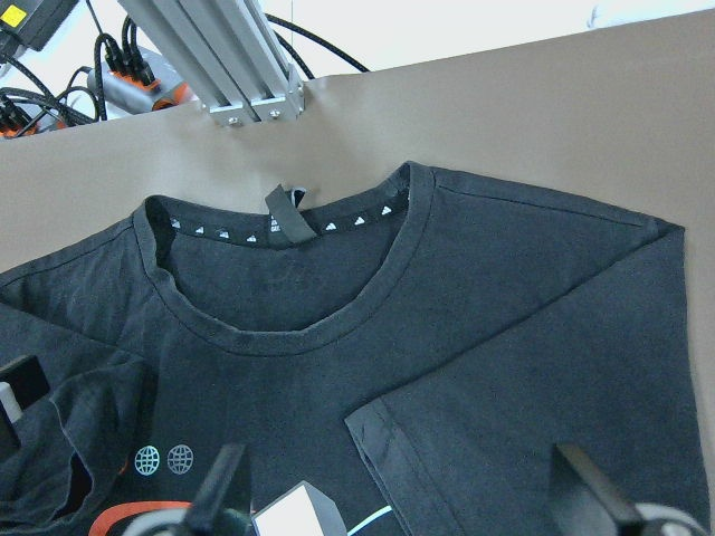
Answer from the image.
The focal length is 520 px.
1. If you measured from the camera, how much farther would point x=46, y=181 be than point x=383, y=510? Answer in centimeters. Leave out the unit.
12.0
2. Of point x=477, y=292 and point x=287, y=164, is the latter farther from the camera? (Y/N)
Y
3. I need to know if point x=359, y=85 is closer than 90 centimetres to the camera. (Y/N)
Y
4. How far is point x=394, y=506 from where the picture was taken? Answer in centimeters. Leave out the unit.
28.3
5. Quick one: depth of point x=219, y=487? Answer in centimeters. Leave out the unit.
11.3
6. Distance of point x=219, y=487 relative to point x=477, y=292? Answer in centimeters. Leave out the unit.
22.0
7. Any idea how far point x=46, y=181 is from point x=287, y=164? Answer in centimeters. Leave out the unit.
19.9
